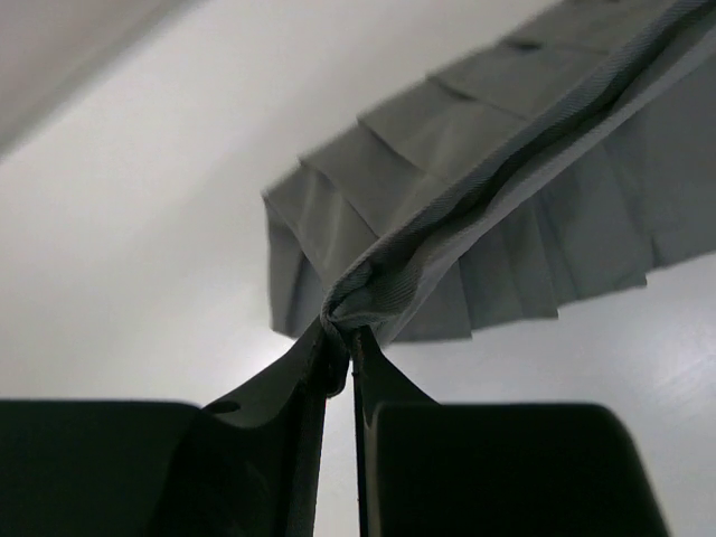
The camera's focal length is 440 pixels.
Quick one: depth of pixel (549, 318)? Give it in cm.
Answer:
approx. 32.6 cm
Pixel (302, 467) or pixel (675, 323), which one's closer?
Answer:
pixel (302, 467)
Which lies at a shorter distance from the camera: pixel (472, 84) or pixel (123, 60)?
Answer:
pixel (472, 84)
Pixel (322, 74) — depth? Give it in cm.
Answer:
approx. 35.3 cm
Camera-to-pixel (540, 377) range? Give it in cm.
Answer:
approx. 32.7 cm
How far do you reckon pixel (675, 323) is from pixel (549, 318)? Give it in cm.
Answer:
approx. 8.5 cm
